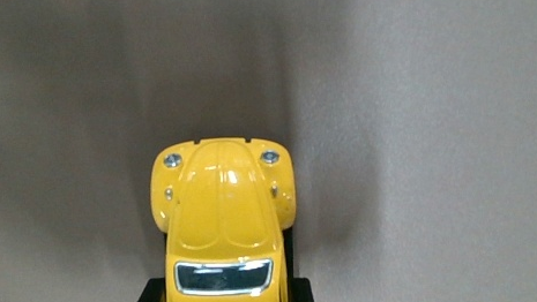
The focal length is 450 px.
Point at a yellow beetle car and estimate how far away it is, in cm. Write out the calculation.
Pixel: (222, 191)
Opposite edges: (165, 274), (286, 274)
Size in the image = 286 - 165 = 121 px
Real size ≈ 3.6 cm
Depth = focal length * real size / size in the image = 450 * 3.6 / 121 = 13.4 cm
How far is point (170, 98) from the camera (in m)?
0.155
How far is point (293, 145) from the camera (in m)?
0.158
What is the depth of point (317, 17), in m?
0.150
